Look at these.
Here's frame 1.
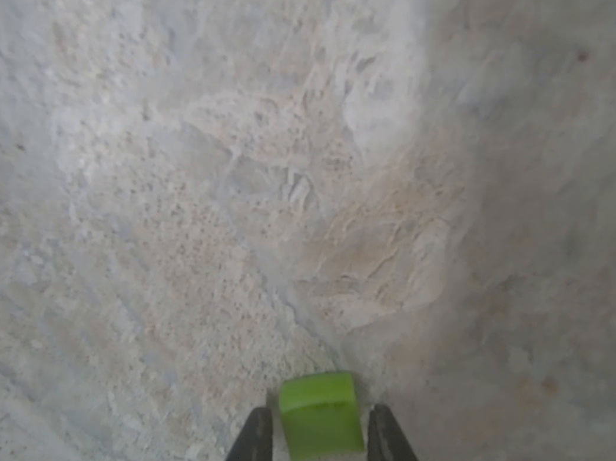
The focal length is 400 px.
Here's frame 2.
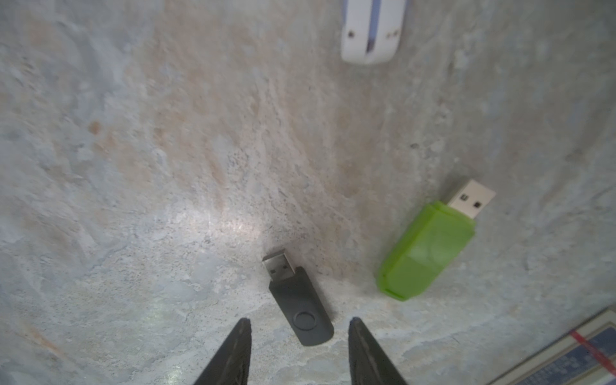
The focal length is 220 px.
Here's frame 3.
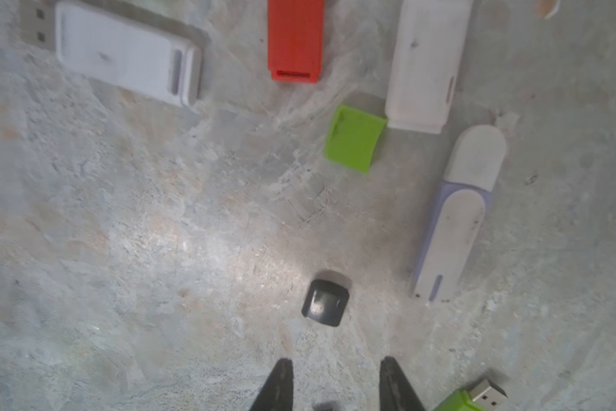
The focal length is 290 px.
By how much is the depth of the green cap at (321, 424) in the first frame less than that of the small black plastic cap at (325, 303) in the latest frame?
3.2 centimetres
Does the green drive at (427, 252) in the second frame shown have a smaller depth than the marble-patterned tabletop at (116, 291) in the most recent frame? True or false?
true
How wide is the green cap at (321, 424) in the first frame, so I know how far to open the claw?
approximately 1.8 centimetres
